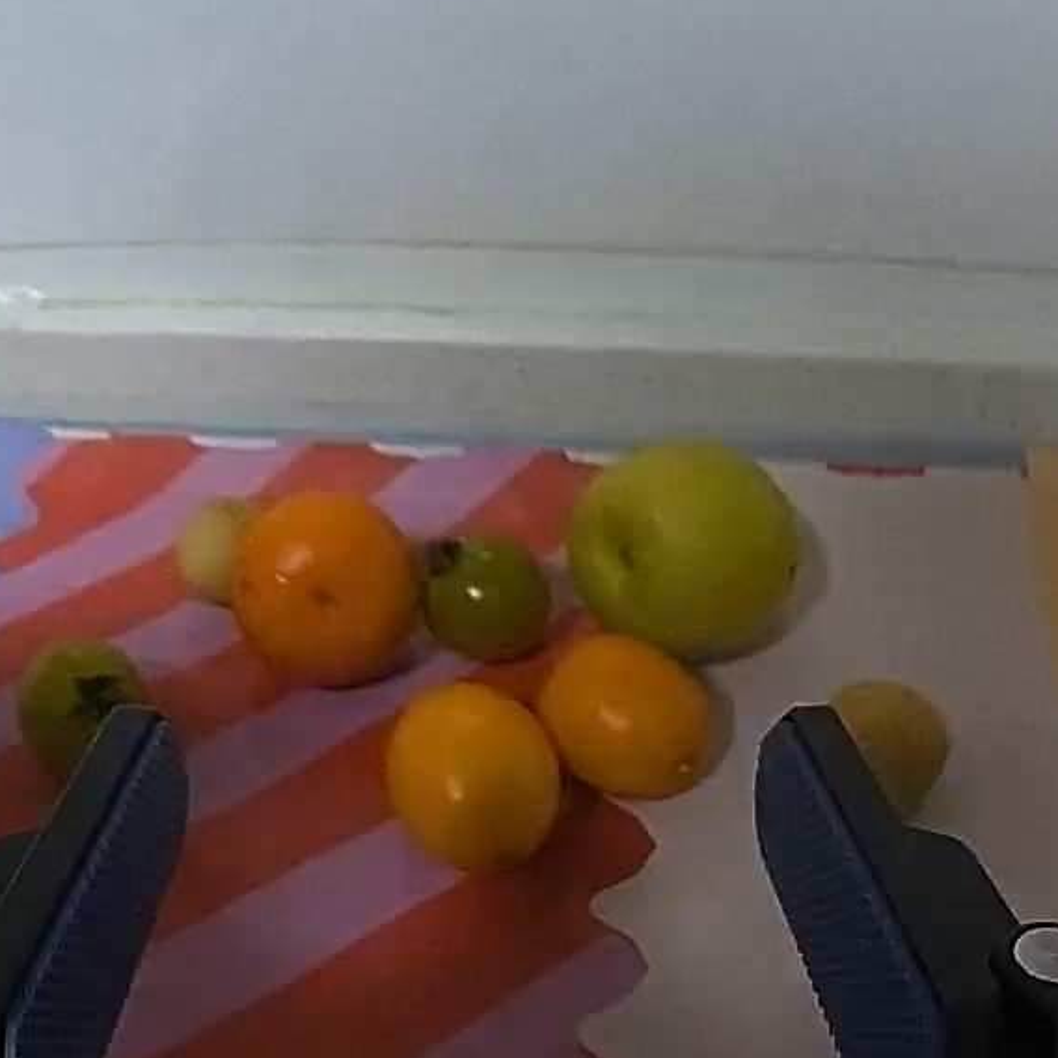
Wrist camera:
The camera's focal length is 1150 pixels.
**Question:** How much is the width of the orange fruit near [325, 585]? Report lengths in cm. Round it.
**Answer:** My estimate is 4 cm.

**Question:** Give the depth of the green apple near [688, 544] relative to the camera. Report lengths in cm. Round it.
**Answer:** It's 23 cm away.

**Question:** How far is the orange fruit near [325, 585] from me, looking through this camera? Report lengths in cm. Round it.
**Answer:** It's roughly 23 cm from the lens.

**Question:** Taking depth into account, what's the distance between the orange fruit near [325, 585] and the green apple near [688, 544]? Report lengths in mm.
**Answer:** Best guess: 75 mm.

